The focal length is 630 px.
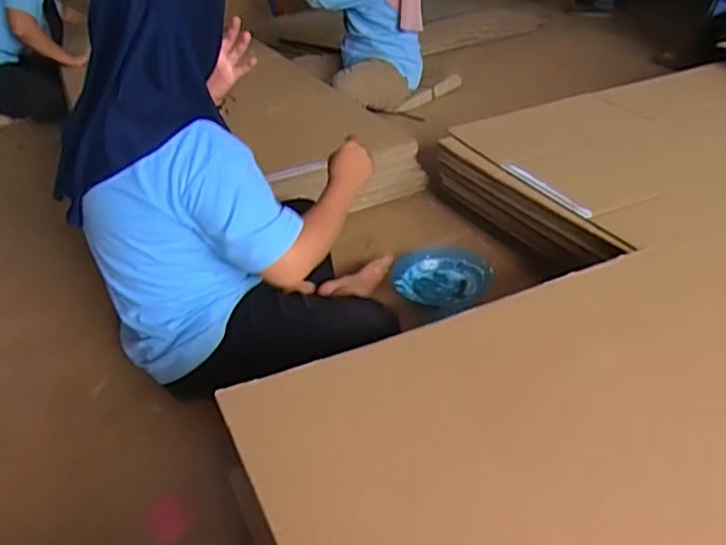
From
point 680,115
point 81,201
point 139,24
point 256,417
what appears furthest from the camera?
point 680,115

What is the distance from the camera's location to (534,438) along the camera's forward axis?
698mm

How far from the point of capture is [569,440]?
2.257ft

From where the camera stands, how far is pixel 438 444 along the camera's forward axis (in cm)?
71.2

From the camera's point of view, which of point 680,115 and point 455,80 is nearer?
point 680,115

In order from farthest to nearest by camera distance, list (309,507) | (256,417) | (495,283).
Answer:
(495,283) > (256,417) > (309,507)

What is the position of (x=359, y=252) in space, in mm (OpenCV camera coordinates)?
(-8, -48, 1487)

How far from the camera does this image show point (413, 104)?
2134 mm

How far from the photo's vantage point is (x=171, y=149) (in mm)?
908

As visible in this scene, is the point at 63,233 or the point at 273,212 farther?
the point at 63,233

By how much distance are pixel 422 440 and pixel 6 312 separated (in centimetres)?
103.8

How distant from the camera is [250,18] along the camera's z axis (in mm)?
2545

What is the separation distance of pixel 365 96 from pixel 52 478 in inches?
57.21

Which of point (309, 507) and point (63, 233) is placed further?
point (63, 233)

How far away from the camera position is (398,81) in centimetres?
211.3

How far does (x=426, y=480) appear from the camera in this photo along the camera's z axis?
2.230 feet

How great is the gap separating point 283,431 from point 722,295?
2.276 ft

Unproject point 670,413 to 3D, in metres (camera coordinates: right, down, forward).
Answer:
(0.343, 0.158, 0.706)

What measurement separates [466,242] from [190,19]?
78.9 centimetres

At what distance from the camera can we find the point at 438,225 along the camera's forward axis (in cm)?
157.9

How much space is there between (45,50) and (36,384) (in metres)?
1.583

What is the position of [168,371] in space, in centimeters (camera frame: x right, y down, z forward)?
(-33.3, 16.9, 108.1)

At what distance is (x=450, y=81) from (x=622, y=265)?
4.754 ft
